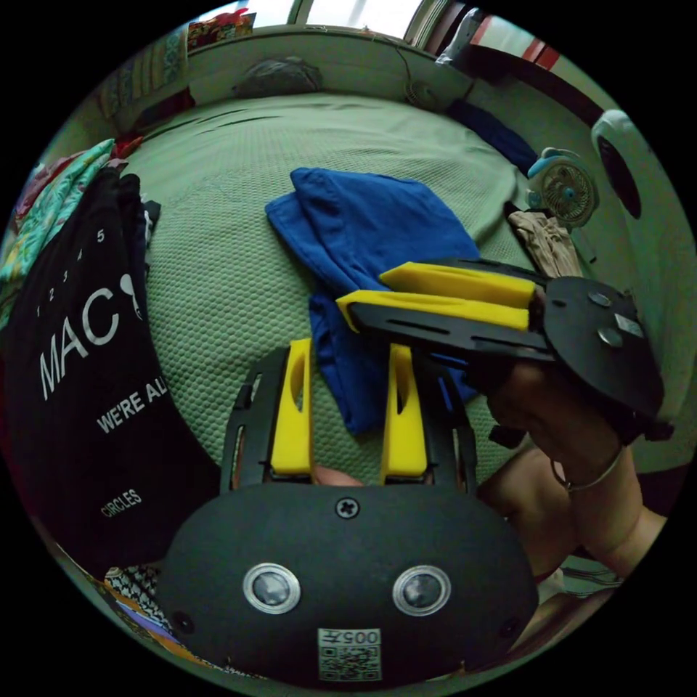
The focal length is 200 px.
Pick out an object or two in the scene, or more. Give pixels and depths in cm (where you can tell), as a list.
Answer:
- teal patterned garment (43, 210)
- black printed shirt (87, 363)
- green bed (239, 203): 24.2 cm
- blue short sleeve (377, 225): 24.3 cm

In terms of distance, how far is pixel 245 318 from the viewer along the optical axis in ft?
0.70

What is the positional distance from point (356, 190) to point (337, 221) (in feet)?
0.21

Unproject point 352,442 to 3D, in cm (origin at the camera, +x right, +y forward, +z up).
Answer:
(0.3, 22.3, -10.2)

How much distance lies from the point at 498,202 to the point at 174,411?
2.443 ft

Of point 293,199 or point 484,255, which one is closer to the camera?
point 293,199

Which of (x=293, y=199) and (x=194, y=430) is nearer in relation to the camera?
(x=194, y=430)

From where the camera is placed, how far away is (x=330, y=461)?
21.4 centimetres

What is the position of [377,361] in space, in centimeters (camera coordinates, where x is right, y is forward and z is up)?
(3.0, 22.4, -0.9)

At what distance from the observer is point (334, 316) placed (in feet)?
0.73

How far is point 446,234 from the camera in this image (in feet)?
0.91

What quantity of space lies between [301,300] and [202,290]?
12.7 cm

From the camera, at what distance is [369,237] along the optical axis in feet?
0.78

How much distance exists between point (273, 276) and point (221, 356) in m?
0.11

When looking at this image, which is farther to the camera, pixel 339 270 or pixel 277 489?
pixel 339 270

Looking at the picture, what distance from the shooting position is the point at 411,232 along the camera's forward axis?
26.0 cm

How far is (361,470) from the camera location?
217mm

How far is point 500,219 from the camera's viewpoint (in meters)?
0.35
